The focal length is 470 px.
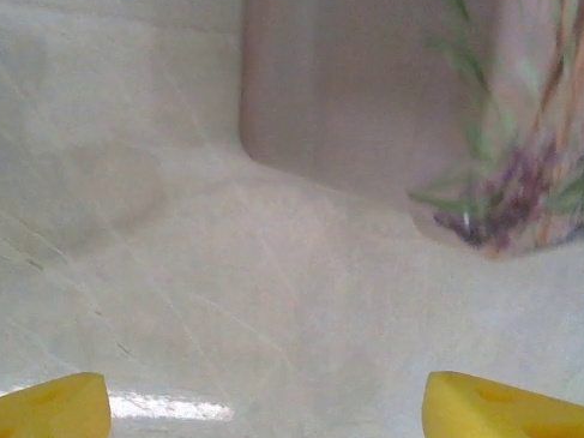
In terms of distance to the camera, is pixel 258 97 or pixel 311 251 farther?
pixel 311 251

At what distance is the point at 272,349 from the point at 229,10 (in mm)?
118

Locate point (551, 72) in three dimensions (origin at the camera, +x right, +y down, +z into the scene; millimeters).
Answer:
(42, -24, 79)

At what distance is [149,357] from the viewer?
15.0 cm

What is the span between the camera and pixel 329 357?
19.6 centimetres

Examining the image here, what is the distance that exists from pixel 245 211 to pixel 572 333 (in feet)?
0.87

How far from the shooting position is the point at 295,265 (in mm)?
173

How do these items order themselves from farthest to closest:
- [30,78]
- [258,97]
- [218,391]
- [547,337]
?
[547,337], [218,391], [258,97], [30,78]

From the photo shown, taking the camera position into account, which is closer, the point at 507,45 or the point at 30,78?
the point at 507,45

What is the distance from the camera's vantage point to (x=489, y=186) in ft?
0.26

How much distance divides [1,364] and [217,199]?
77 millimetres

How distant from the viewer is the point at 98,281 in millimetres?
134

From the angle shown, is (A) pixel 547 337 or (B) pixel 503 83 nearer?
(B) pixel 503 83

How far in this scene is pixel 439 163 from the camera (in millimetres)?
84

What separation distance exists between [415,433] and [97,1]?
241mm

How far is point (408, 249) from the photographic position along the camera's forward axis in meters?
0.20

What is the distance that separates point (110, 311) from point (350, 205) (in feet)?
0.30

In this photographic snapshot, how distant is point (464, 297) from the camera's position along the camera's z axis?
23.7cm

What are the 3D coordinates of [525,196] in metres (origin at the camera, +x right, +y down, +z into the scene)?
(0.041, -0.004, 0.084)

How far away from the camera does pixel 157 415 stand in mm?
158

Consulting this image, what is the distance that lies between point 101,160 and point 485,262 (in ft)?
0.62

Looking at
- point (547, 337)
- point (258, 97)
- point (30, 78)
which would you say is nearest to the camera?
point (30, 78)

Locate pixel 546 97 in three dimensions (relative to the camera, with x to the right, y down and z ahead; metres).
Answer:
(0.042, -0.020, 0.080)
